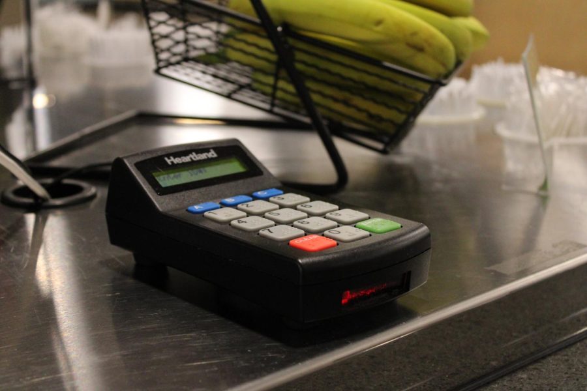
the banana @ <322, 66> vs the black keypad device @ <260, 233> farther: the banana
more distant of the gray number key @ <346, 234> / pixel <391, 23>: pixel <391, 23>
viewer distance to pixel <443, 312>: 21 inches
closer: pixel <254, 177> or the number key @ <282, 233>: the number key @ <282, 233>
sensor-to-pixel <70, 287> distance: 22 inches
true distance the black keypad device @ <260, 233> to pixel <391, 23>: 10 inches
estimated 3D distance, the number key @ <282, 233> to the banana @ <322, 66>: 11 inches
